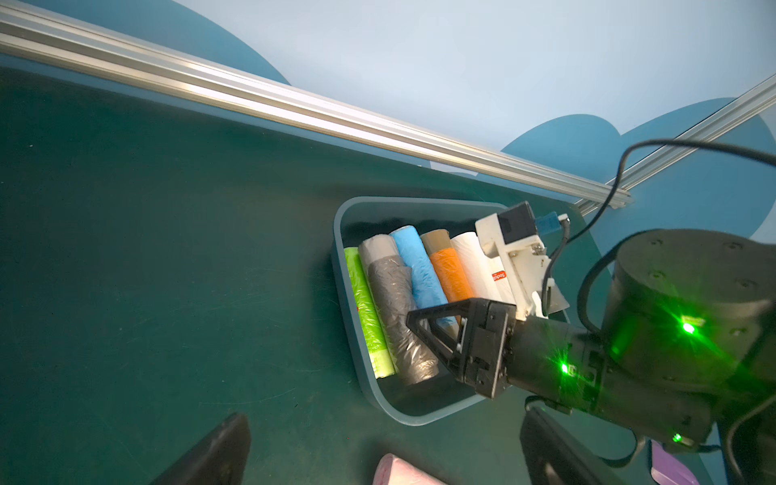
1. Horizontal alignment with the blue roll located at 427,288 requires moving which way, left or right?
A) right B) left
A)
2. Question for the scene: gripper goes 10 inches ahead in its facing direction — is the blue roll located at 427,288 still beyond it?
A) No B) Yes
A)
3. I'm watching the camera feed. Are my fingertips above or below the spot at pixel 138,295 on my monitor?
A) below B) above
A)
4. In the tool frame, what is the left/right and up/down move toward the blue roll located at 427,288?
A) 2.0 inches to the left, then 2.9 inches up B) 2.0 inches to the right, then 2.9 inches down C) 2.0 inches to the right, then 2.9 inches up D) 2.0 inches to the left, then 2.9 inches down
B)
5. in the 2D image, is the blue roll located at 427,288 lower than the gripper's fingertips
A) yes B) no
B)
